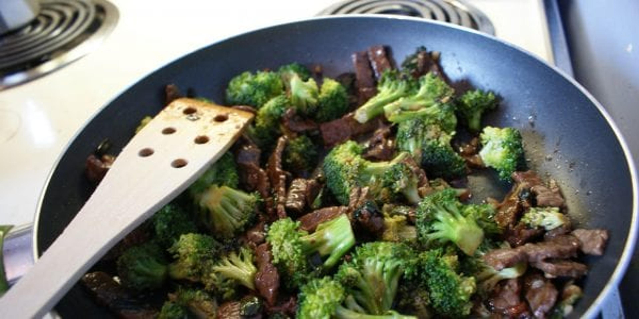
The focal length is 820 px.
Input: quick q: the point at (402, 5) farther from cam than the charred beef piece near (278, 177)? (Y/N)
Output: Y.
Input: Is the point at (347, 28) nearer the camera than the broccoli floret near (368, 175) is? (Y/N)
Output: N.
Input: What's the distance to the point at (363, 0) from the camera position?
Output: 56.4 centimetres.
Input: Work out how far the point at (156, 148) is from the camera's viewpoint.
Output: 41.7 centimetres.
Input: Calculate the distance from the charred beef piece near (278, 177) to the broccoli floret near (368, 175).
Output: 4.9 centimetres.
